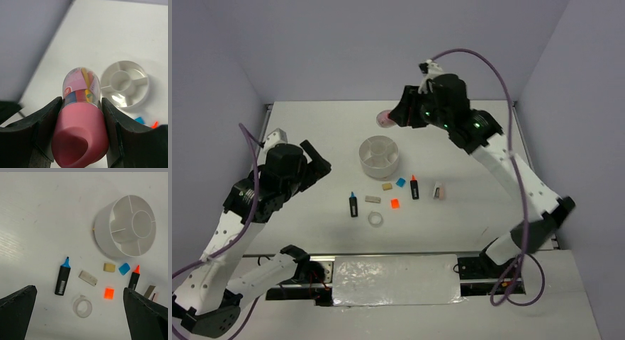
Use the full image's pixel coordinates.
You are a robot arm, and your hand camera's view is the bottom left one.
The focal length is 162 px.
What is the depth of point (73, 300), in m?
0.433
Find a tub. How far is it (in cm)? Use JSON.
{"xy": [126, 225], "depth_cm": 36.7}
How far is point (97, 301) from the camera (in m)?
0.466
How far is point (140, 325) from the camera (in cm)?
10.3
